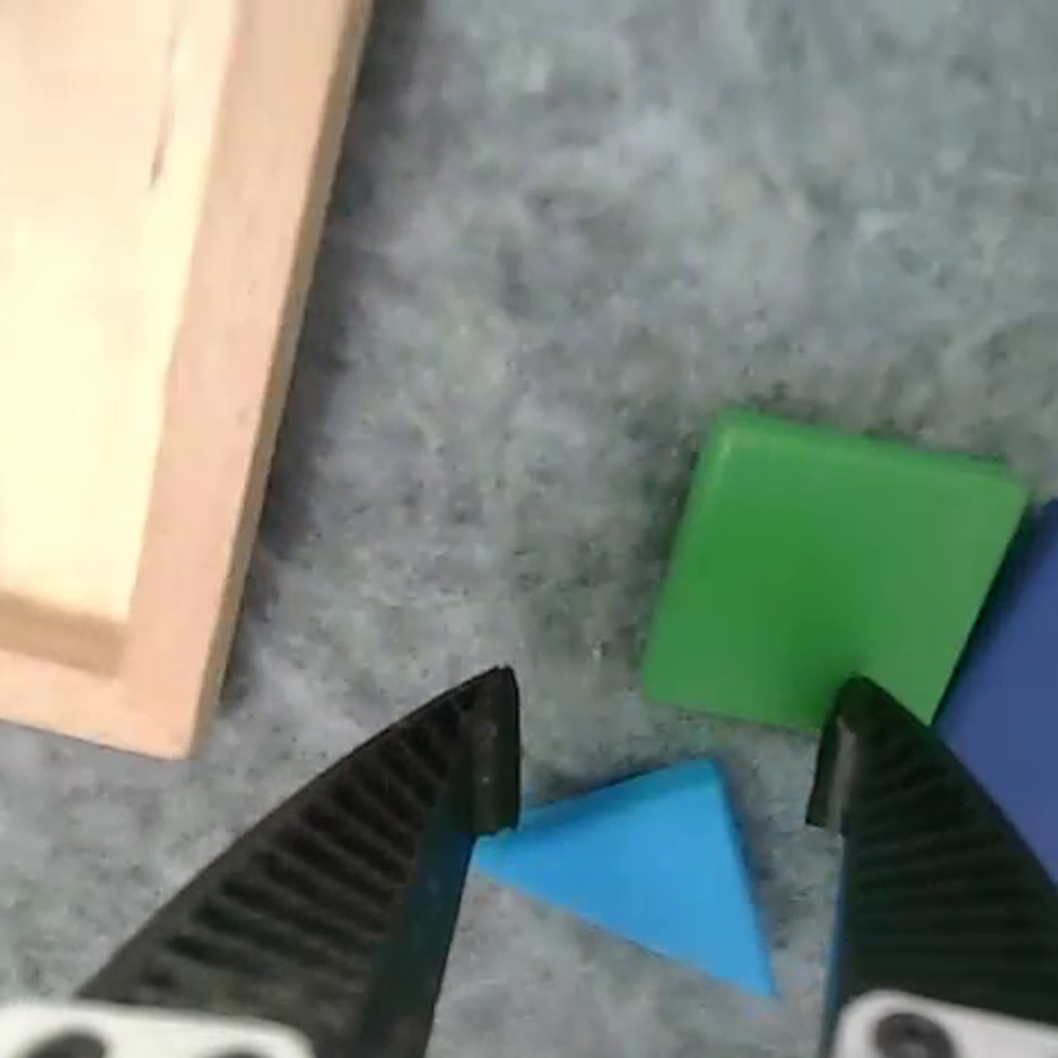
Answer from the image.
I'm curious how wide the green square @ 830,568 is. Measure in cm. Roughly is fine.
Approximately 3cm.

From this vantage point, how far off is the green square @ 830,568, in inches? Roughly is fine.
Approximately 4in.

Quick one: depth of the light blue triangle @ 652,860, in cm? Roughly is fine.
Approximately 13cm.

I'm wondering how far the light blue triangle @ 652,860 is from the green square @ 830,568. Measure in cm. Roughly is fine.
Approximately 5cm.

